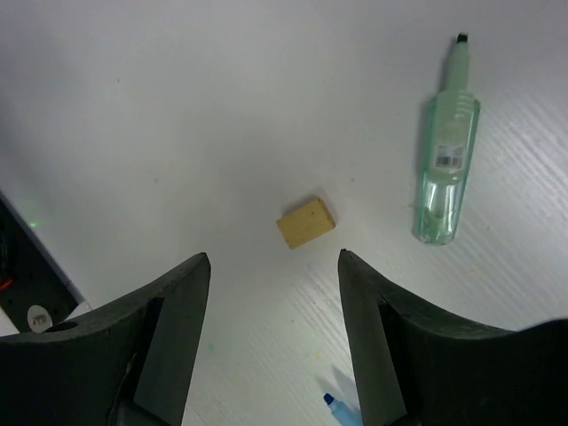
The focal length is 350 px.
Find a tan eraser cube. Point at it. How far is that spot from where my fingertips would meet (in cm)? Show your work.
Where the fingertips would meet: at (273, 260), depth ≈ 14.9 cm
Tan eraser cube: at (306, 222), depth ≈ 22.5 cm
Ahead = object depth - fingertip depth = 22.5 - 14.9 = 7.6 cm
Right of the fingertips ≈ 1.8 cm
Down from the fingertips ≈ -1.5 cm
Distance = √(ahead² + right² + down²) = √(7.6² + 1.8² + (-1.5)²) = 8.0 cm
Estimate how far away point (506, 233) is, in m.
0.198
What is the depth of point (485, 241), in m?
0.202
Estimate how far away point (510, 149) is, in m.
0.191
